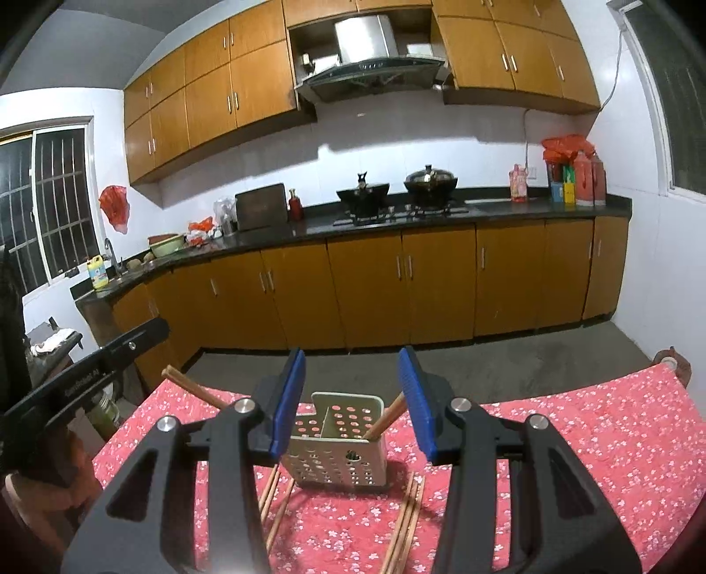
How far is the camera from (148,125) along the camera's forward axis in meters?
1.373

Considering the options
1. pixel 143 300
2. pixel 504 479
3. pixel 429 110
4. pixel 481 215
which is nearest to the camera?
pixel 504 479

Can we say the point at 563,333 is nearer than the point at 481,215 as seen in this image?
No

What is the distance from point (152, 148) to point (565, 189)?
2.977 meters

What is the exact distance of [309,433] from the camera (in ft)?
0.990

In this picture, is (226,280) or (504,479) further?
(226,280)

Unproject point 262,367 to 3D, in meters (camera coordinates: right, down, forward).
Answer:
(-0.575, 0.509, 1.626)

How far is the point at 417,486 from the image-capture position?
10.95 inches

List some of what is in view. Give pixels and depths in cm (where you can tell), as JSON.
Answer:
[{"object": "perforated metal utensil holder", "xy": [338, 446], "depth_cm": 23.0}, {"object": "red floral tablecloth", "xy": [621, 456]}, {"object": "long counter", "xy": [397, 221], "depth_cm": 128.8}]

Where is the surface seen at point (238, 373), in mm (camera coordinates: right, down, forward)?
(-733, 552, 1586)

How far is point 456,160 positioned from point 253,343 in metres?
1.820

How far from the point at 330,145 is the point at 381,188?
58.6 centimetres

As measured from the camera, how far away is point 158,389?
512 mm

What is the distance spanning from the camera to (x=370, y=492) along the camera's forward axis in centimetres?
28.0

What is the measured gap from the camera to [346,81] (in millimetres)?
1197

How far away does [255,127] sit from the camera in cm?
144.1

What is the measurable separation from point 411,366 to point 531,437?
0.193 feet

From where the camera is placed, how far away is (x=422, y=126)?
5.000 feet
